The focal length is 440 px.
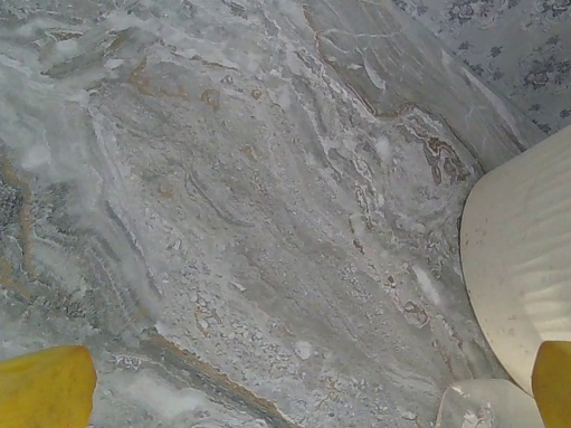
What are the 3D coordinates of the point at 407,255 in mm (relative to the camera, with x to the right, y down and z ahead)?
(89, 30, 319)

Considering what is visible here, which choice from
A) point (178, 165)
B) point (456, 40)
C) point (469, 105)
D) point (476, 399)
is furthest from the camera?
point (456, 40)

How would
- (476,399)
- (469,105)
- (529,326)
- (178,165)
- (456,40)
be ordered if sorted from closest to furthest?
(178,165)
(529,326)
(476,399)
(469,105)
(456,40)

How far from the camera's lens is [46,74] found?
0.793 feet

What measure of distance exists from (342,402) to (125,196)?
17.0 cm

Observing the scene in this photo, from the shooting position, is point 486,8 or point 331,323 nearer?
point 331,323

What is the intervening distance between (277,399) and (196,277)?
8.0cm

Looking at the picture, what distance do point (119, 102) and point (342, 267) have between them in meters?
0.170

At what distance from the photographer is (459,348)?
312mm

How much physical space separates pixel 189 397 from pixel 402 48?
34.5 cm

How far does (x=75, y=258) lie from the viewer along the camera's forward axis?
0.219 m

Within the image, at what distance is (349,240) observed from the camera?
0.299 metres

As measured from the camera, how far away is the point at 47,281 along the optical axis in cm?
21.0

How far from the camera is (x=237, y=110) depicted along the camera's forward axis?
29.2 centimetres

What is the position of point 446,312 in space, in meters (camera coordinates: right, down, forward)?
(0.118, 0.072, 0.318)

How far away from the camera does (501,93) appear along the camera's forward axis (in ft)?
1.610

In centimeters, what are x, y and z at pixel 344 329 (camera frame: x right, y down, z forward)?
(3.7, 7.2, 27.4)

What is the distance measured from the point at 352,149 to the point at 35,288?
22.3 cm

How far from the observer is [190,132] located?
271mm

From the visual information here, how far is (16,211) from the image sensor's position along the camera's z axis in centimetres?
21.4

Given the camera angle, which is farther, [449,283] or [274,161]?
[449,283]

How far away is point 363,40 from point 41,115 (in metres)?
0.266

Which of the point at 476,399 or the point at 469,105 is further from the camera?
the point at 469,105
